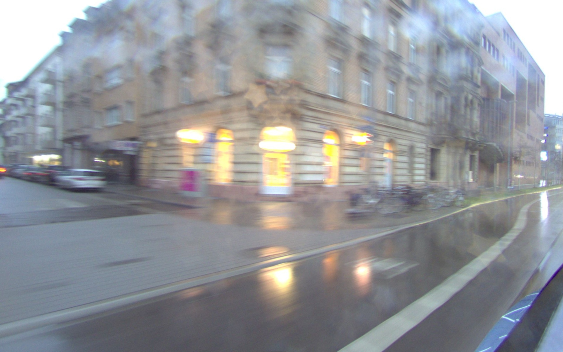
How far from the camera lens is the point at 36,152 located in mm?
38364

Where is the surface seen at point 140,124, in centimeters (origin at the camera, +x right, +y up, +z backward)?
(-1003, 341, -2135)

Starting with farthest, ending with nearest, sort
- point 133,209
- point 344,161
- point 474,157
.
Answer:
1. point 474,157
2. point 344,161
3. point 133,209

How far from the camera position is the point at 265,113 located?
13979 mm

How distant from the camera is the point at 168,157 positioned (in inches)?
753

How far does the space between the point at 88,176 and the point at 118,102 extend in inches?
322

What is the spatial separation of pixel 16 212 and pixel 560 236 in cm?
1708

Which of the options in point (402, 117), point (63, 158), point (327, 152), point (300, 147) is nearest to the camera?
point (300, 147)

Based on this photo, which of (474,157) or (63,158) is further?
(63,158)

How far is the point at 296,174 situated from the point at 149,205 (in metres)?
6.86

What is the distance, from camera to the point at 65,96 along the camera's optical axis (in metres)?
33.5

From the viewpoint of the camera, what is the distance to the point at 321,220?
9.24 m

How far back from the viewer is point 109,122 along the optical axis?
26.2 meters

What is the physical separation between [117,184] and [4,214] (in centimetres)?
1481

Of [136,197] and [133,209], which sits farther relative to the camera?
[136,197]

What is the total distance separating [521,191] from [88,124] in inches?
1674

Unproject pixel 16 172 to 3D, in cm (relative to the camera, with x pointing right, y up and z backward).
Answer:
(-2850, -3, -3177)

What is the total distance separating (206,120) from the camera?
16.3 m

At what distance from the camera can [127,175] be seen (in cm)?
2380

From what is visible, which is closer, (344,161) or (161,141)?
(344,161)

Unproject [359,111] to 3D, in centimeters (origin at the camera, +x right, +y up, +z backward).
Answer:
(473, 339, -1688)

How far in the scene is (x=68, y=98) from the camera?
32.8m

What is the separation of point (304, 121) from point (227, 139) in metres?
4.43
